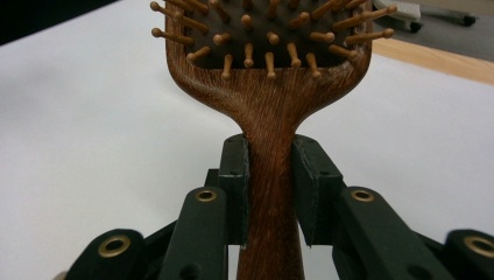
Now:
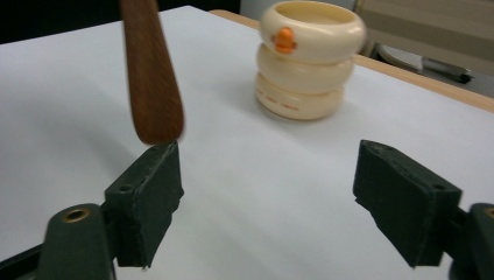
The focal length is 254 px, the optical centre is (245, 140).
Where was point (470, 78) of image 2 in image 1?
[474, 20]
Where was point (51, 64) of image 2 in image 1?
[10, 72]
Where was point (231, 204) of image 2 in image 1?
[151, 182]
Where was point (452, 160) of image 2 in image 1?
[366, 120]
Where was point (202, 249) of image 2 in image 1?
[121, 221]
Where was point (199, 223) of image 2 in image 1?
[122, 201]
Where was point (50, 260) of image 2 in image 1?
on the gripper
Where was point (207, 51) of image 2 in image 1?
[156, 39]
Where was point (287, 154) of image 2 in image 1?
[209, 133]
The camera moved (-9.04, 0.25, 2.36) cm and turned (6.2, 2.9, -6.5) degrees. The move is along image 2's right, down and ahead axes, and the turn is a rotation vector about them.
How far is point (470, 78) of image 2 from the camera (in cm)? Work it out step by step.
Match in image 1: (474, 20)
Lens distortion: small
With the camera's turn undone = (474, 20) rotated by (-6.2, -2.9, 6.5) degrees = (453, 80)
Parallax in x = 453 − 470 = -17 px
Pixels from centre = 453 − 245 = 208 px
Depth = (focal length × move right − pixels from centre × move ahead) / parallax = (254 × (-9.04) − 208 × 2.36) / (-17) = (-2296.16 − 490.88) / (-17) = -2787.04 / (-17) = 163.9 cm
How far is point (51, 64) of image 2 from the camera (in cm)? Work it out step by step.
Match in image 1: (10, 72)
Lens distortion: small
With the camera's turn undone = (10, 72) rotated by (-6.2, -2.9, 6.5) degrees = (0, 71)
Parallax in x = 0 − 51 = -51 px
Pixels from centre = 0 − 245 = -245 px
Depth = (focal length × move right − pixels from centre × move ahead) / parallax = (254 × (-9.04) − (-245) × 2.36) / (-51) = (-2296.16 − (-578.2)) / (-51) = -1717.96 / (-51) = 33.7 cm
